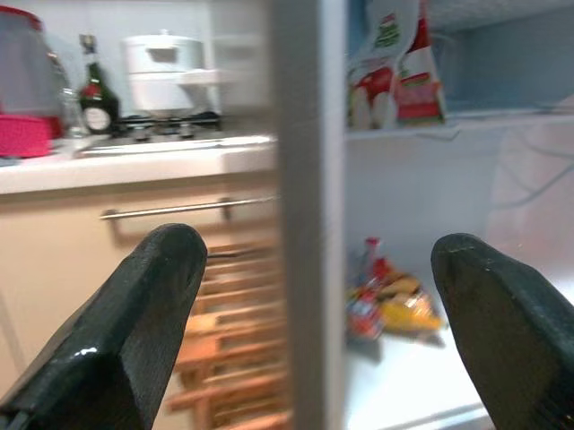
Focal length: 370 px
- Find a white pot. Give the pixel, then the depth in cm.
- x=161, y=66, 82 centimetres
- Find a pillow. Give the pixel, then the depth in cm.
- I can't see the pillow here.
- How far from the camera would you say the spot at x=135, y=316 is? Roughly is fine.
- It's about 6 centimetres away.
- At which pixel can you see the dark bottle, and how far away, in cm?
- x=94, y=94, 88 centimetres
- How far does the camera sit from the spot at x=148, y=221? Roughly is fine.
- Close to 62 centimetres.
